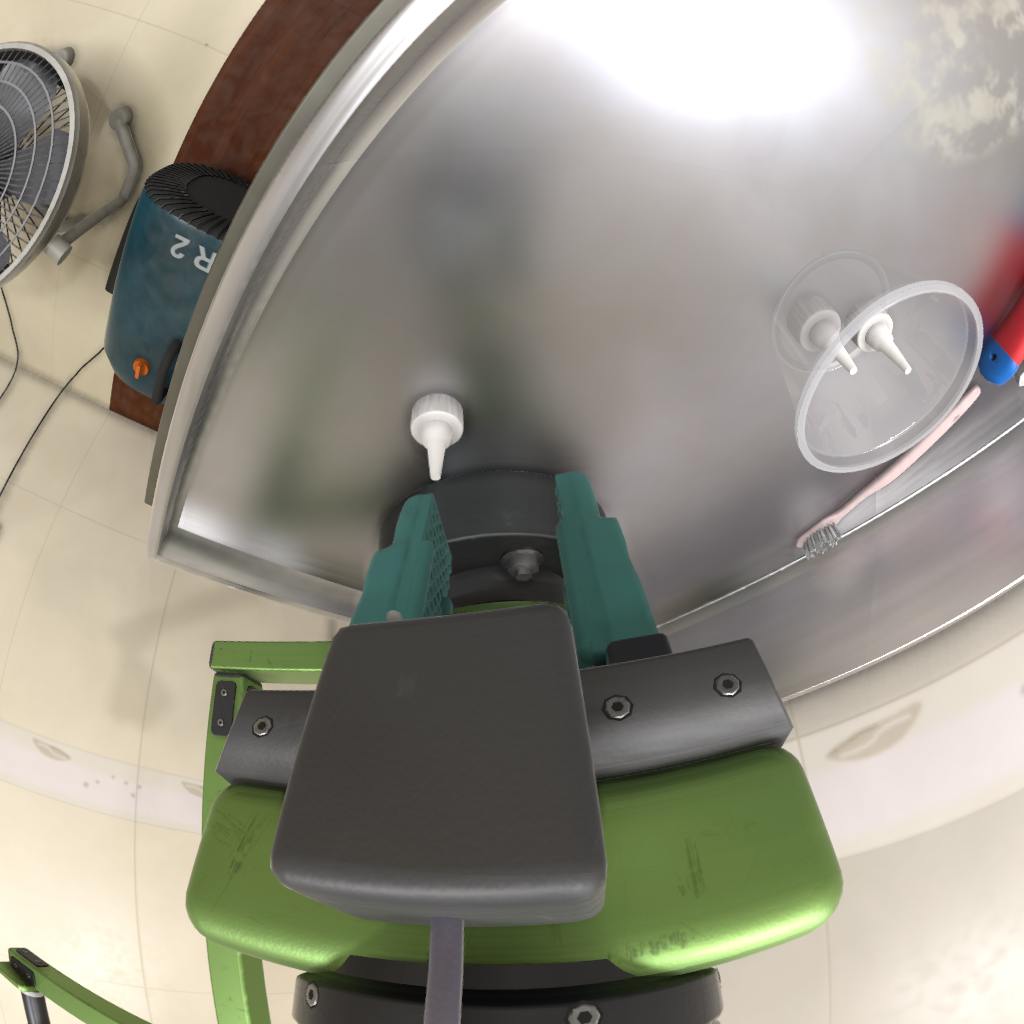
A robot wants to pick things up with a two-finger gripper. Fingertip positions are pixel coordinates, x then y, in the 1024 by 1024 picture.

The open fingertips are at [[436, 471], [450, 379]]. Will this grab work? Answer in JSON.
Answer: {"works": true}

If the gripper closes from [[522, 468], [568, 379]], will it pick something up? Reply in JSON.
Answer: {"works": false, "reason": "misses"}

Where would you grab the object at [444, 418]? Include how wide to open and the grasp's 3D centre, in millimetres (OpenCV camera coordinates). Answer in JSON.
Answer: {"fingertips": [[390, 425], [485, 428]], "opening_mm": 47, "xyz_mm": [-36, -42, 223]}

